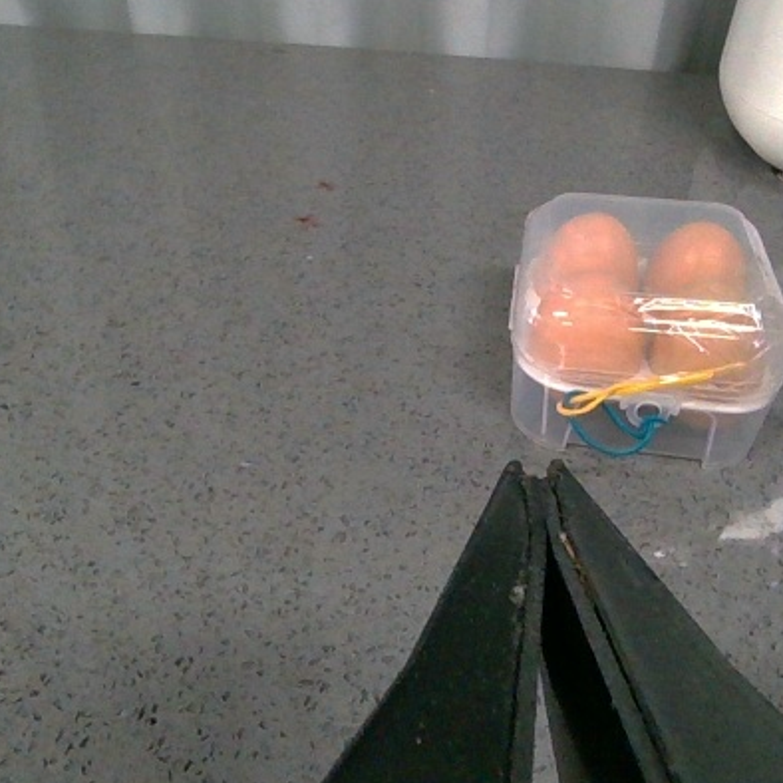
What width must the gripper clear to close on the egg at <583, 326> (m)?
~0.040 m.
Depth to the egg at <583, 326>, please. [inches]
~11.2 in.
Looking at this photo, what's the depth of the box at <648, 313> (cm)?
~28.7 cm.
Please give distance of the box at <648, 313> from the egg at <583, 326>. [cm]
~2.5 cm.
